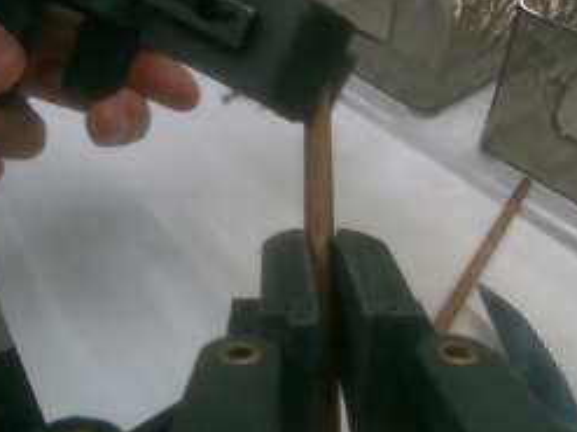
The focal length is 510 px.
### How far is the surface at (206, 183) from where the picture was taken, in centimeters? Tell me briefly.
The distance from the camera to the surface at (206, 183) is 26.0 centimeters.

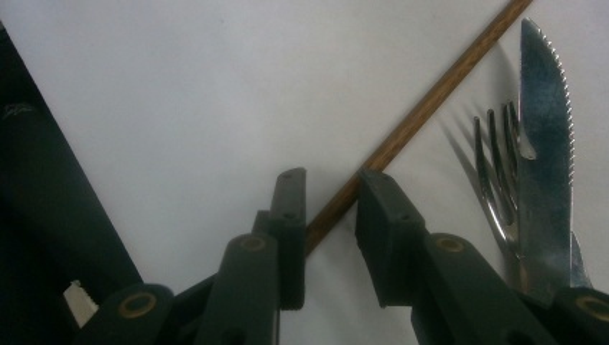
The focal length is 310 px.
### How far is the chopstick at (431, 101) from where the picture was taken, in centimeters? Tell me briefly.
The distance from the camera to the chopstick at (431, 101) is 11.3 centimeters.

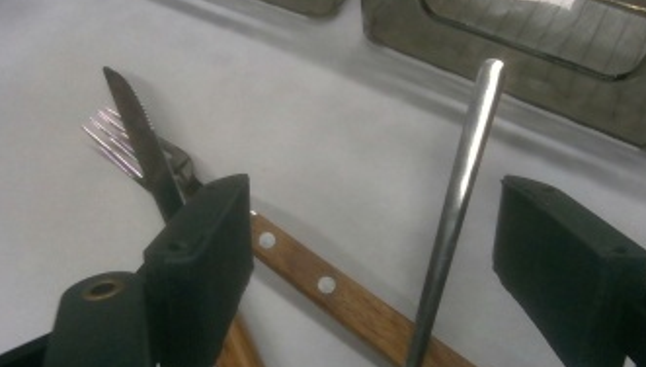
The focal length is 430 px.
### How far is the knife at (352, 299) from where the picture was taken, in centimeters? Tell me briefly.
The distance from the camera to the knife at (352, 299) is 14.7 centimeters.

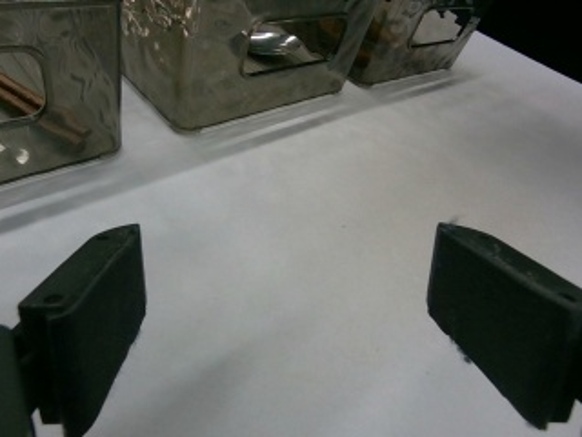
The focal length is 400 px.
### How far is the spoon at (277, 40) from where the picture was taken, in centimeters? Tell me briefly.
The distance from the camera to the spoon at (277, 40) is 32.2 centimeters.

